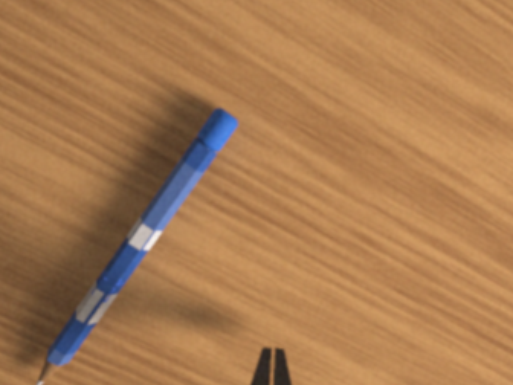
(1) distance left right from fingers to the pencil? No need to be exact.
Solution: Looks like 4 cm to the left.
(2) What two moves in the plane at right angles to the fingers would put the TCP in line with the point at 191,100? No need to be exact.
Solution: Approximately 2 cm to the left and 7 cm up.
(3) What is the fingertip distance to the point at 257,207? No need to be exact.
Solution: 5 cm in a straight line.
